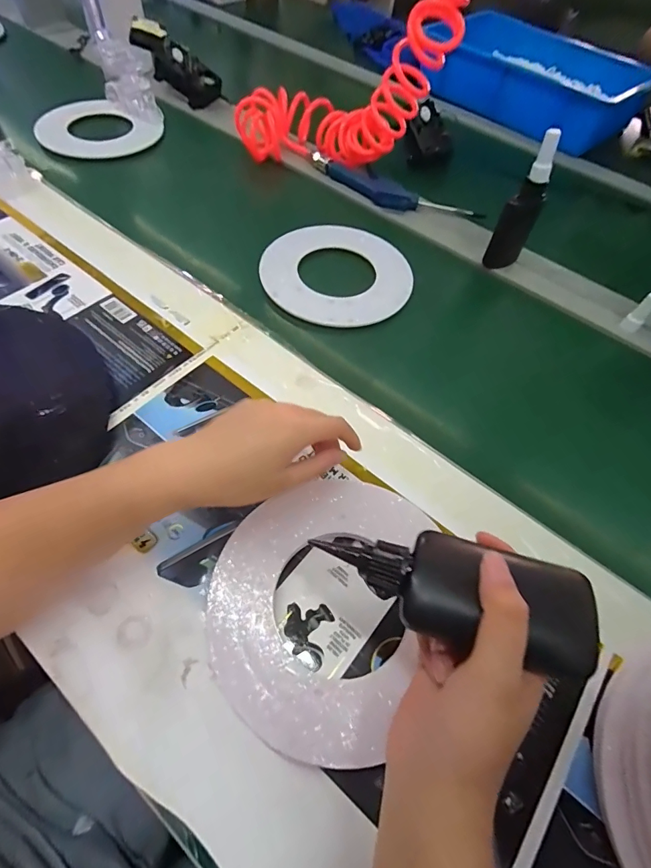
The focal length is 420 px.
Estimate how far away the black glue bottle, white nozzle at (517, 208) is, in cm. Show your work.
Edges: (560, 130), (490, 269)
True span ≈ 19.4 cm
Apparent span = √((560 - 490)² + (269 - 130)²) = 156 px
Depth = focal length · true span / apparent span = 420 · 19.4 / 156 = 52.2 cm
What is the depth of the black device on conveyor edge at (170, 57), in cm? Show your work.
Edges: (132, 19), (219, 98)
True span ≈ 20.7 cm
Apparent span = √((219 - 132)² + (98 - 19)²) = 118 px
Depth = focal length · true span / apparent span = 420 · 20.7 / 118 = 73.7 cm
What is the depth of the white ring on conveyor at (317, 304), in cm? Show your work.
Edges: (259, 276), (413, 276)
True span ≈ 20.1 cm
Apparent span = 413 - 259 = 154 px
Depth = focal length · true span / apparent span = 420 · 20.1 / 154 = 54.8 cm
